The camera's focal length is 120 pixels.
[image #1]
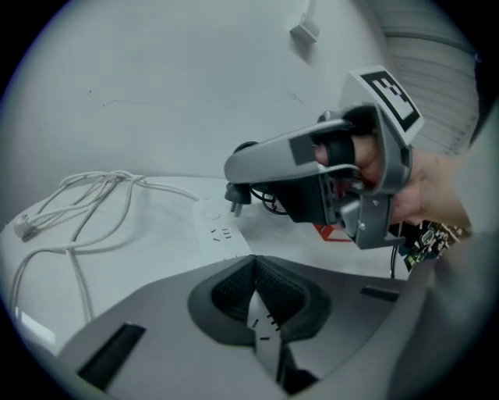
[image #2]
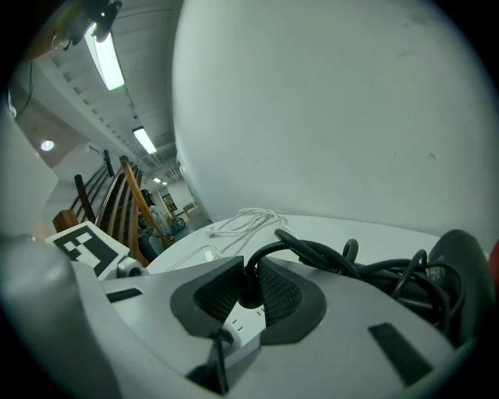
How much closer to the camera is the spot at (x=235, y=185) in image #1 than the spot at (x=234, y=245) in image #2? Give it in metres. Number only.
0.191

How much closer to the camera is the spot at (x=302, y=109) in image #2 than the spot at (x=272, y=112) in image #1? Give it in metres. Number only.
0.114

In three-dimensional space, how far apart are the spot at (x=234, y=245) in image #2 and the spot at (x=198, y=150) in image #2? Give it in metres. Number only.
0.957

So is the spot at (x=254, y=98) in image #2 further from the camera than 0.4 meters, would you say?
No

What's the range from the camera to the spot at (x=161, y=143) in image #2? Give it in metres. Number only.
2.510

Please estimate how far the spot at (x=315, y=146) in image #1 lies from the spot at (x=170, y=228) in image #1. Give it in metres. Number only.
0.194

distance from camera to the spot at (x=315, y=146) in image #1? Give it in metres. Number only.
0.071

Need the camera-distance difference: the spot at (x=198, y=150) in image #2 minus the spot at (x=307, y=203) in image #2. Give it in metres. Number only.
0.657

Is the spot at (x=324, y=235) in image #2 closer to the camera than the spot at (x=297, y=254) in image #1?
No

